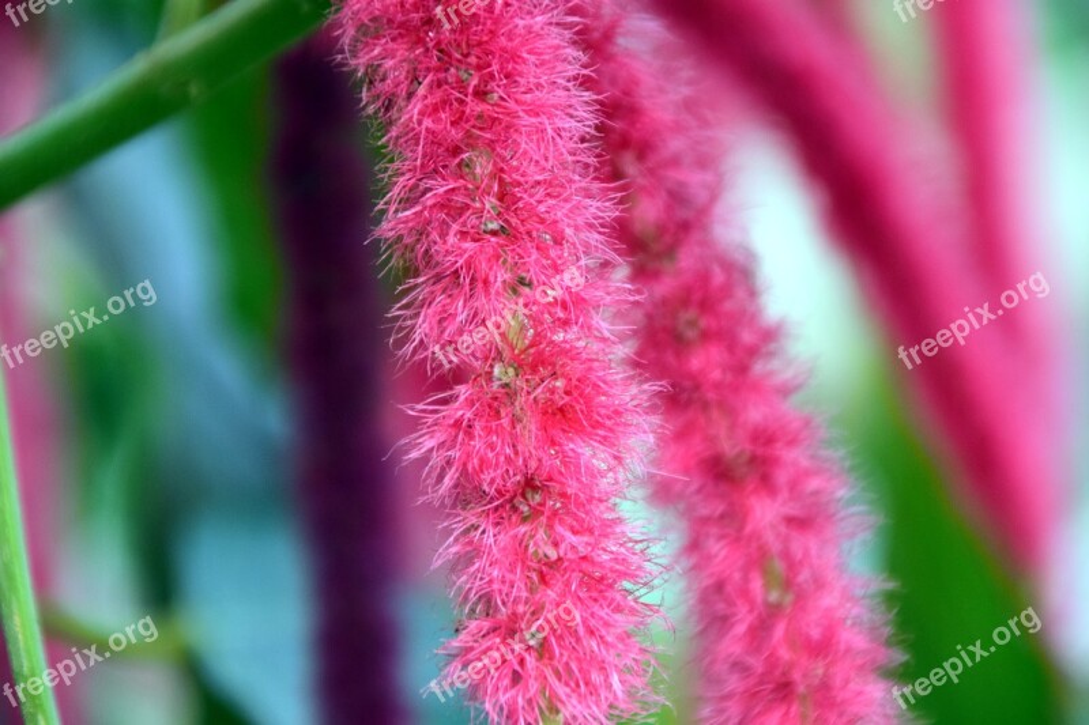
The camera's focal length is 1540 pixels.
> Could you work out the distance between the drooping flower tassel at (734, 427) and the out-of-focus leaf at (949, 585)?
11.3 centimetres
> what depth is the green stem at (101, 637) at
25.4 centimetres
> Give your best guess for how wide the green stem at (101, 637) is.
0.4 centimetres
